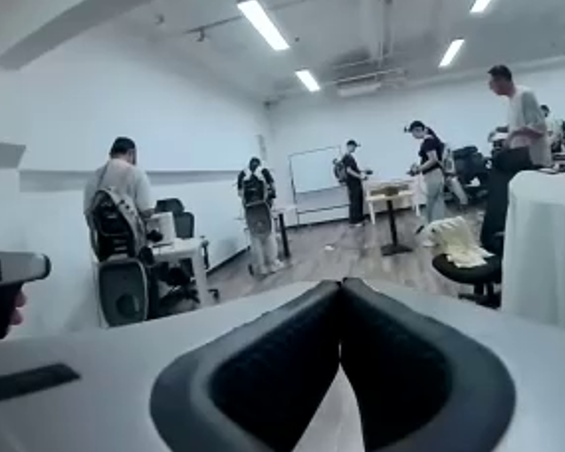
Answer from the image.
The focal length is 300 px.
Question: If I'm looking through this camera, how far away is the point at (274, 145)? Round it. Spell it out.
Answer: Five hundred seventy centimetres

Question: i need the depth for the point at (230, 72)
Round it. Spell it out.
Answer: Four hundred fifty-three centimetres

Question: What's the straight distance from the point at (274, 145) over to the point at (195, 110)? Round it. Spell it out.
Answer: Two hundred four centimetres

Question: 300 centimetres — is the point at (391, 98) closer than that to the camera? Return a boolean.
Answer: False

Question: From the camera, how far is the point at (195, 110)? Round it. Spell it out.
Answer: Three hundred ninety-seven centimetres

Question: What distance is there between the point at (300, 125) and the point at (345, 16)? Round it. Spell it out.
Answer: Two hundred twenty-nine centimetres

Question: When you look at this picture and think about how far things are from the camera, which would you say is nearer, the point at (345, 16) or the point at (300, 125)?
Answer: The point at (345, 16)

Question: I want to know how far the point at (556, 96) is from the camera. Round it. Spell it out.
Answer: Three hundred ninety-three centimetres

